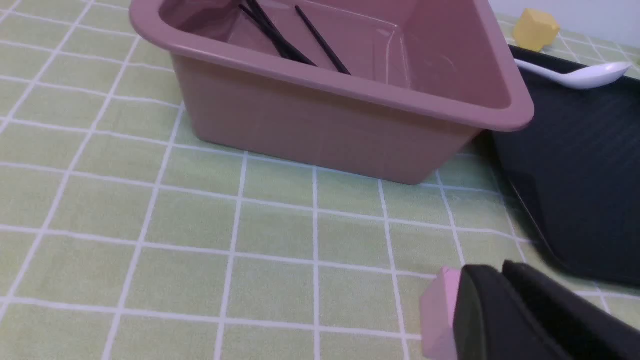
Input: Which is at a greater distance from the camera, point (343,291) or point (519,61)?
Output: I'd go with point (519,61).
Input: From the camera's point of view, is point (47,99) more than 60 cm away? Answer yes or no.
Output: no
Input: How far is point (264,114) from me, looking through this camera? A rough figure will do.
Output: Approximately 27 cm.
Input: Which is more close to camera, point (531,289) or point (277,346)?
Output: The closer one is point (531,289).
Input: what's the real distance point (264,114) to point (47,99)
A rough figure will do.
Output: My estimate is 15 cm.
